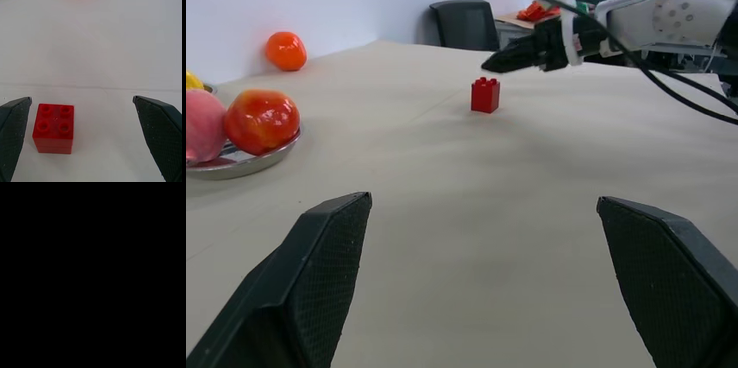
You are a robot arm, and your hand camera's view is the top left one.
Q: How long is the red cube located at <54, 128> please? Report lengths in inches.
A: roughly 1.8 in
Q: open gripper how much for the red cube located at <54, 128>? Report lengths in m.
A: roughly 0.032 m
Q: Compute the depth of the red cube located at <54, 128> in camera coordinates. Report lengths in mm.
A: roughly 120 mm
